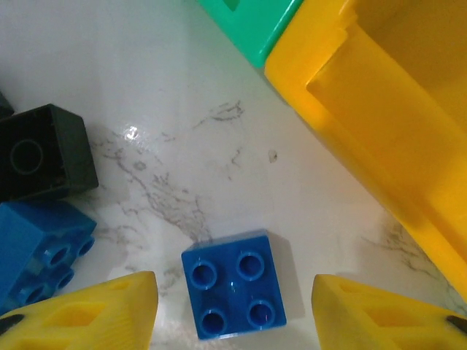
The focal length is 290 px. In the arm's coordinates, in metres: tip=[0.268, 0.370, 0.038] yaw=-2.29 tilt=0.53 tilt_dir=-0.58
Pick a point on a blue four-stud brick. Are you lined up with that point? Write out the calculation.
Blue four-stud brick: pixel (233, 292)
Going straight down, the gripper lands at: (236, 284)
Error right in the image: about -0.002 m
Error up in the image: about -0.003 m
Image right, in the arm's axes = (cos(yaw), sin(yaw)) = (cos(-2.29), sin(-2.29)) = (-0.659, -0.752)
Image up, in the arm's axes = (-sin(yaw), cos(yaw)) = (0.752, -0.659)
Move = error right * image right + error up * image up = -0.002 * (-0.659, -0.752) + (-0.003) * (0.752, -0.659) = (-0.001, 0.003) m
Target = tip + move = (0.268, 0.370) + (-0.001, 0.003) = (0.267, 0.373) m
Distance to move = sqrt((-0.001)^2 + 0.003^2) = 0.003 m
Lined up (within 0.02 m)? 0.003 < 0.02, so yes
